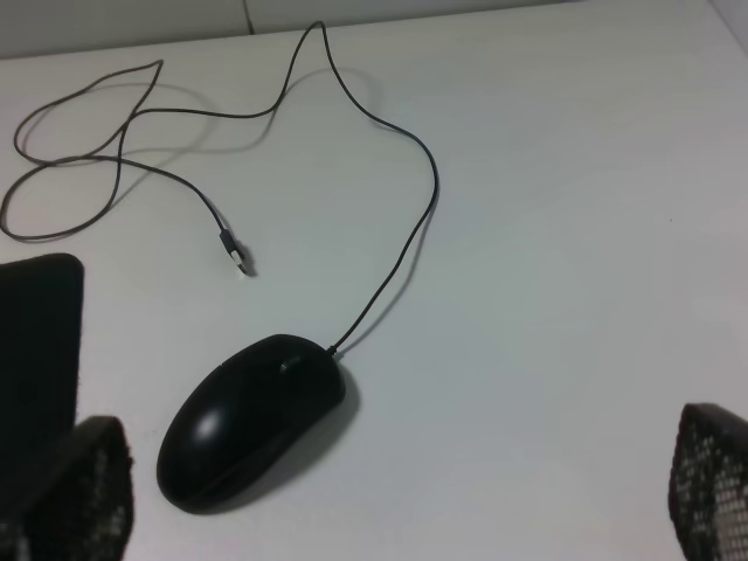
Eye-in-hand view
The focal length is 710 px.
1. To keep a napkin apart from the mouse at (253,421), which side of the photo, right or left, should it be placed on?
Right
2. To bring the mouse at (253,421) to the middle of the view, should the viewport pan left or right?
Left
